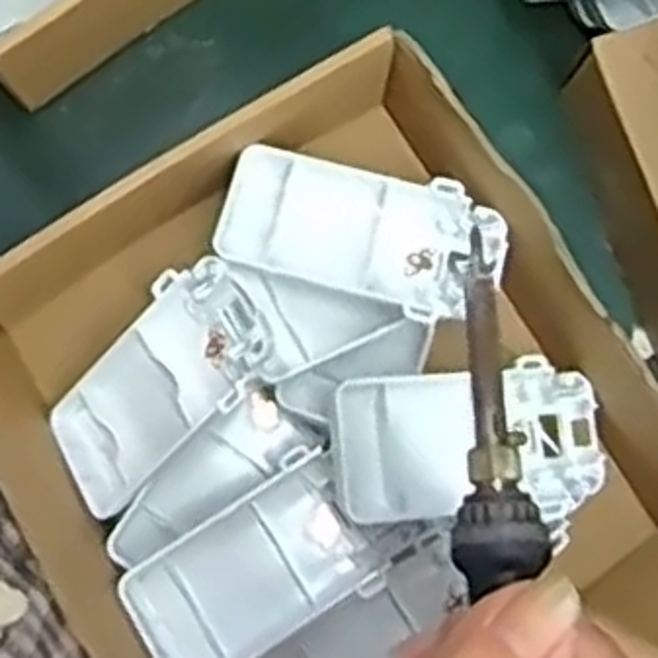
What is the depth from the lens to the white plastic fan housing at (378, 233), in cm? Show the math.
Edge pixels: (227, 188), (501, 272)
Physical size parallel to the image plane ≈ 9.7 cm
Size in pixels = sqrt((501 - 227)^2 + (272 - 188)^2) = 287 px
Focal length ≈ 1160 px
Distance from the camera = focal length * physical size / size in pixels = 1160 * 9.7 / 287 = 39.2 cm
